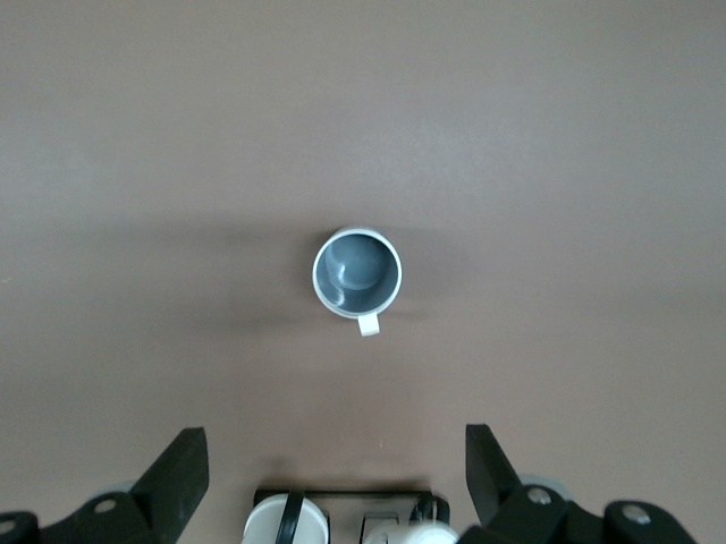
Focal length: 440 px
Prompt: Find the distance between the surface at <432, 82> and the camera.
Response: 46.2 centimeters from the camera.

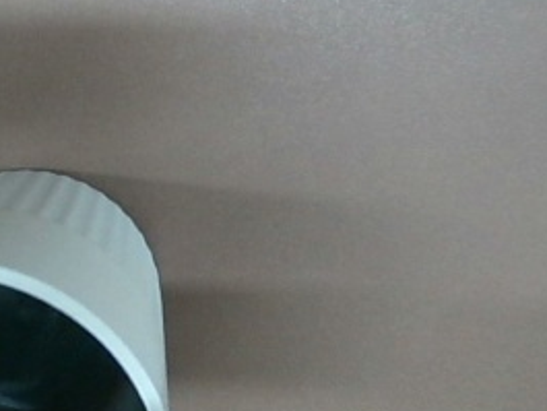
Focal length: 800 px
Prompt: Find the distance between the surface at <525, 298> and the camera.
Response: 25.3 centimeters from the camera.

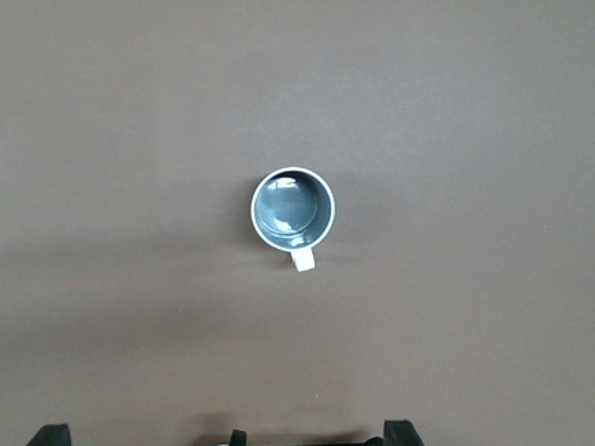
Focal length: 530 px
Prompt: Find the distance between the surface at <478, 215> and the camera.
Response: 63.2 centimeters from the camera.

